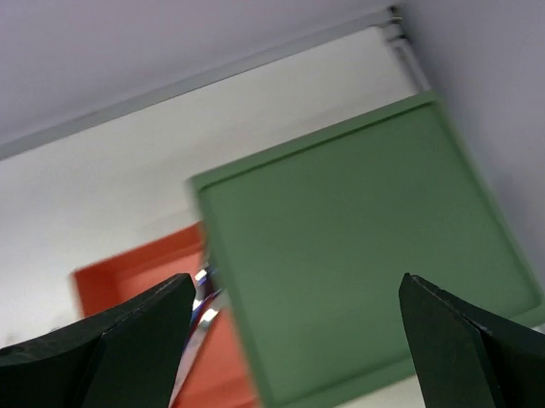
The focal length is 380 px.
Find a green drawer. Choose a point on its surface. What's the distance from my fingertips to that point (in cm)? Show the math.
Where the fingertips would meet: pixel (294, 282), depth ≈ 14.9 cm
Green drawer: pixel (320, 220), depth ≈ 27.1 cm
Ahead = object depth - fingertip depth = 27.1 - 14.9 = 12.2 cm
Right of the fingertips ≈ 1.8 cm
Down from the fingertips ≈ -2.7 cm
Straight-line distance = √(ahead² + right² + down²) = √(12.2² + 1.8² + (-2.7)²) = 12.6 cm
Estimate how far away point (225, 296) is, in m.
0.26
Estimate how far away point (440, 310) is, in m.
0.10
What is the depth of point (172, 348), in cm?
12.6
